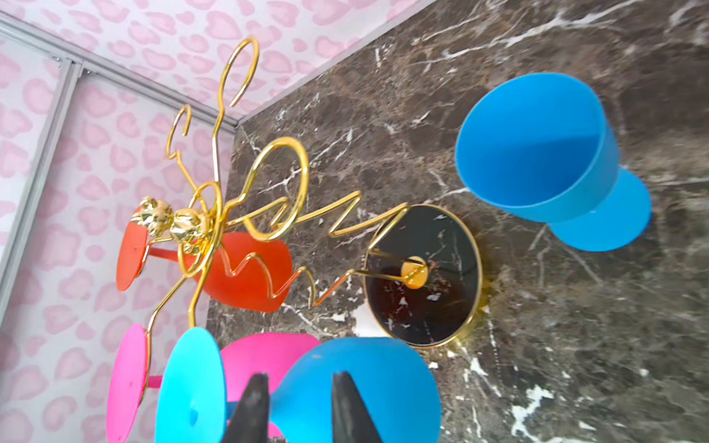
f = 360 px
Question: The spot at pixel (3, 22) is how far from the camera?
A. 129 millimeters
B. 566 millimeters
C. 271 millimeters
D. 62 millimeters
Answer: B

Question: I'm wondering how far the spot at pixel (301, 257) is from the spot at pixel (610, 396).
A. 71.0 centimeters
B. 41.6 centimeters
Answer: B

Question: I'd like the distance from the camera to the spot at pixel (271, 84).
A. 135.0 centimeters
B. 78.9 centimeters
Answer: B

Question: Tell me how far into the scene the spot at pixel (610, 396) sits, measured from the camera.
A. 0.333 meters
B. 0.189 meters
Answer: A

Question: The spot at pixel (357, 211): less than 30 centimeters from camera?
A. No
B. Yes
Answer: A

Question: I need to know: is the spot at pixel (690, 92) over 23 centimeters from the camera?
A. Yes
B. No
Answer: A

